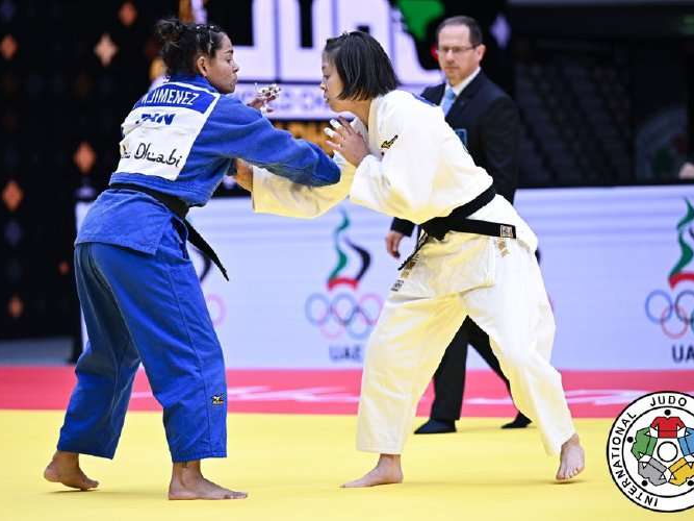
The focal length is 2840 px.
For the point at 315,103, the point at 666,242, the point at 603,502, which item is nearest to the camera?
the point at 603,502

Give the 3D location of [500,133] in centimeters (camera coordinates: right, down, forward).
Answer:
(64, -53, 1179)

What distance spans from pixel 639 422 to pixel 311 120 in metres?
13.0

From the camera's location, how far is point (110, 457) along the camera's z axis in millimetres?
8737

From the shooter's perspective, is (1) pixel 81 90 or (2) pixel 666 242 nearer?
(2) pixel 666 242

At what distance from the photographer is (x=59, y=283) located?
2341 centimetres

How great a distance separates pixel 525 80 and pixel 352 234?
1320 cm

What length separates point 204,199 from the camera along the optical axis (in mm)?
8545

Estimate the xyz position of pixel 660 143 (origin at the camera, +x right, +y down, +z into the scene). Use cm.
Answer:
(355, -133, 3219)

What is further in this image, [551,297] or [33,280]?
[33,280]

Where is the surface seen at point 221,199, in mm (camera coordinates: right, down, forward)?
(-748, -362, 16860)

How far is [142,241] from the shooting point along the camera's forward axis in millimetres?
8176

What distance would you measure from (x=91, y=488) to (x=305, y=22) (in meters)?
11.7

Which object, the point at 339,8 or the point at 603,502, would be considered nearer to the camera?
the point at 603,502

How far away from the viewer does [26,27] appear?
74.7 ft

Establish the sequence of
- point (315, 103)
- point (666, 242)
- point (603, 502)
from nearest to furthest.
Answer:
point (603, 502) < point (666, 242) < point (315, 103)

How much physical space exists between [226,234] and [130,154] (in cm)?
841

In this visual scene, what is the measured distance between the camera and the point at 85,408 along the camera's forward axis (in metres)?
8.58

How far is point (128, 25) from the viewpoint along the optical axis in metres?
22.0

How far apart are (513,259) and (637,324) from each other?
6981 millimetres

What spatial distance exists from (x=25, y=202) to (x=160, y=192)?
14881 mm

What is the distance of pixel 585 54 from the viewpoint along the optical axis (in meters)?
31.5

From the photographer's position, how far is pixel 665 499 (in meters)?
7.10
